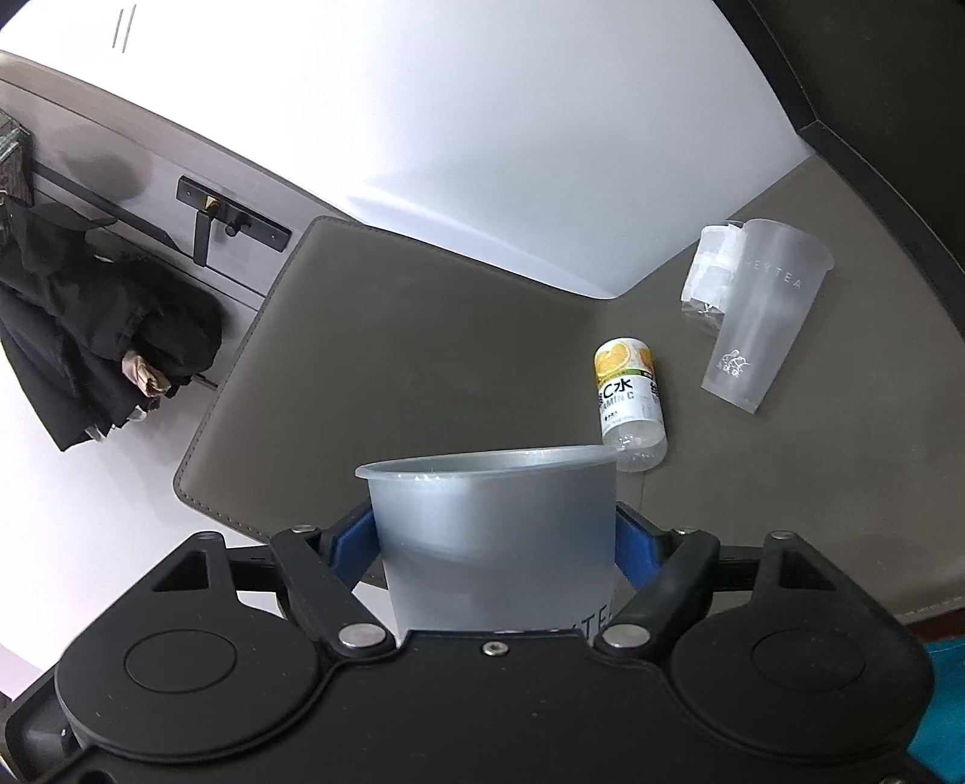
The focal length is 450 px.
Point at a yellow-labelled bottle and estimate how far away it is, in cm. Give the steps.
Pixel: (631, 417)
Edges: (599, 409), (659, 399)
Size in pixels = √((659 − 599)² + (409 − 399)²) = 61 px
Actual size ≈ 5.7 cm
Distance from the camera = focal length × actual size ÷ size in pixels = 450 × 5.7 ÷ 61 = 42.0 cm
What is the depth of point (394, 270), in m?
0.47
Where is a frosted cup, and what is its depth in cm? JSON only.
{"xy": [782, 268], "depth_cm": 27.1}
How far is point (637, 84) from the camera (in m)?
0.33
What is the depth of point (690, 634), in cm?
5.5
